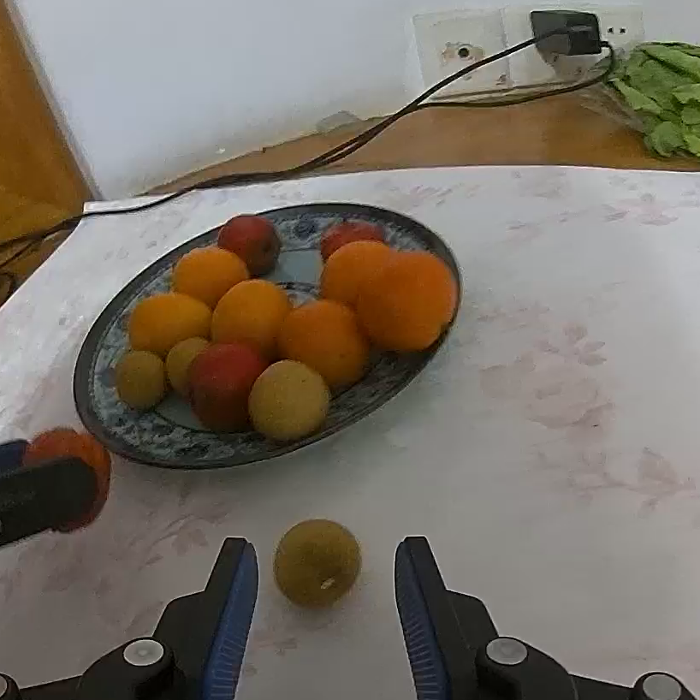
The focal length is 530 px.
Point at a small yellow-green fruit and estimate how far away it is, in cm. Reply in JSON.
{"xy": [139, 373], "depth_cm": 20.1}
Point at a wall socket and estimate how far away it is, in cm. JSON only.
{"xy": [458, 37], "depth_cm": 38.6}
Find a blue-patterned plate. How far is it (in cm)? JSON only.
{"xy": [168, 435], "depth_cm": 19.8}
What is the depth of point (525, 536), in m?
0.146
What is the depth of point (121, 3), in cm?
31.6
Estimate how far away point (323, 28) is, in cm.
37.2
